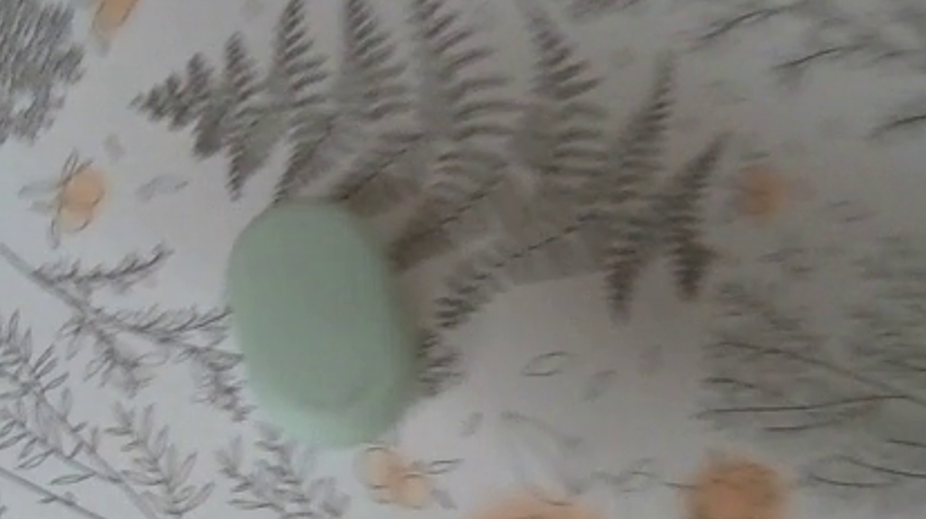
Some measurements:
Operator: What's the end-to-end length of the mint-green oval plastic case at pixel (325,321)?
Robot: 6.0 cm.
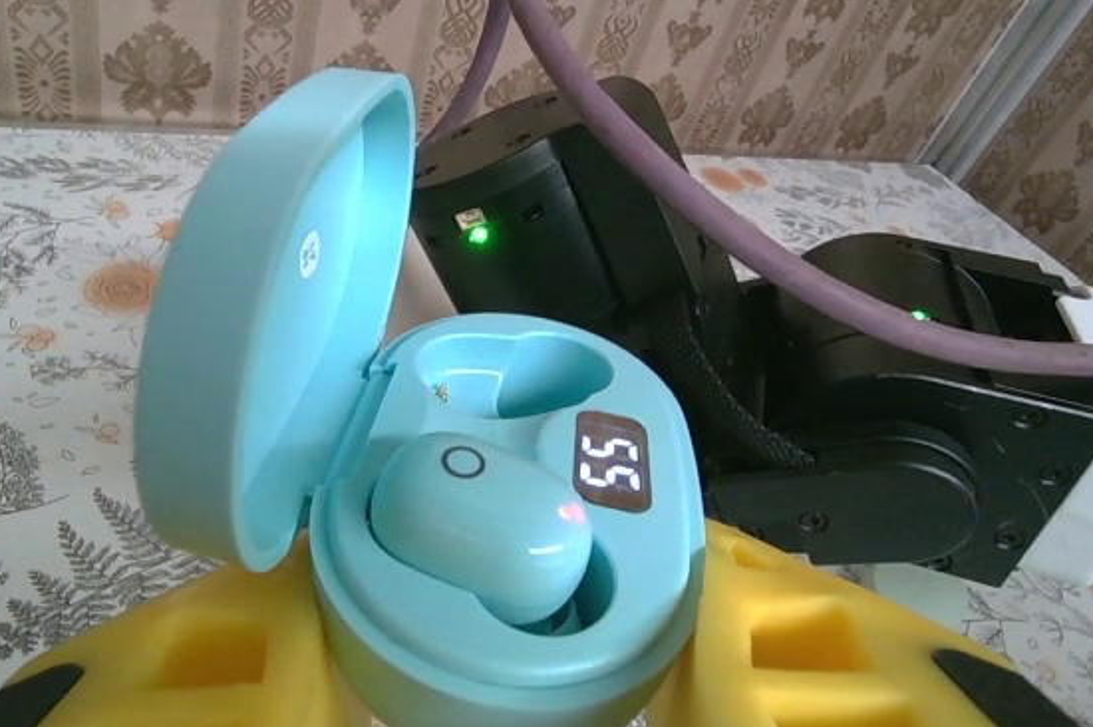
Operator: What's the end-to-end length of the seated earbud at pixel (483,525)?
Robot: 2.0 cm.
